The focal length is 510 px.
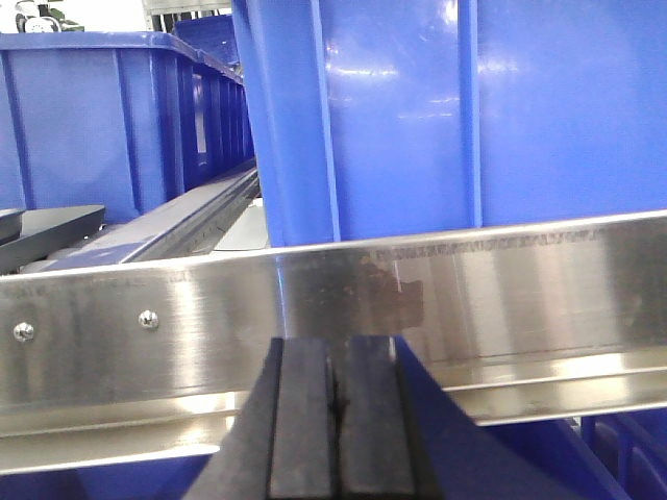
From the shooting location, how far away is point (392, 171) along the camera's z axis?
243 millimetres

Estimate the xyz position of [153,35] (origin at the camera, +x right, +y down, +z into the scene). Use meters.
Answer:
(-0.151, -0.168, 0.443)

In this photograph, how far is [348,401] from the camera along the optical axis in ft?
0.298

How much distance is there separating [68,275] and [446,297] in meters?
0.169

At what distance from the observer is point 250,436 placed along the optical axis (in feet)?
0.264

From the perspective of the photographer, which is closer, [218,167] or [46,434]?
[46,434]

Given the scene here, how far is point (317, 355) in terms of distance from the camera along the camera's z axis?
0.102 meters

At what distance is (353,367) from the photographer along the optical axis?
99 millimetres

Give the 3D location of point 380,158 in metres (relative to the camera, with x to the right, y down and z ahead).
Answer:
(0.023, -0.034, 0.241)

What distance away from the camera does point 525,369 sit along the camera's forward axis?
243mm

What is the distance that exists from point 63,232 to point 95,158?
104 mm

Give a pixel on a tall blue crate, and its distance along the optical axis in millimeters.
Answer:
(459, 115), 238 millimeters

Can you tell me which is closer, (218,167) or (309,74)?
(309,74)

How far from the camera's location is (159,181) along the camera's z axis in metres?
0.487

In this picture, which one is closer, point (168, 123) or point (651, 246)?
point (651, 246)

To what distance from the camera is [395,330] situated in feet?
0.773

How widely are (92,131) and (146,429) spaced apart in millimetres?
319

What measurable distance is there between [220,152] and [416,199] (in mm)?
503
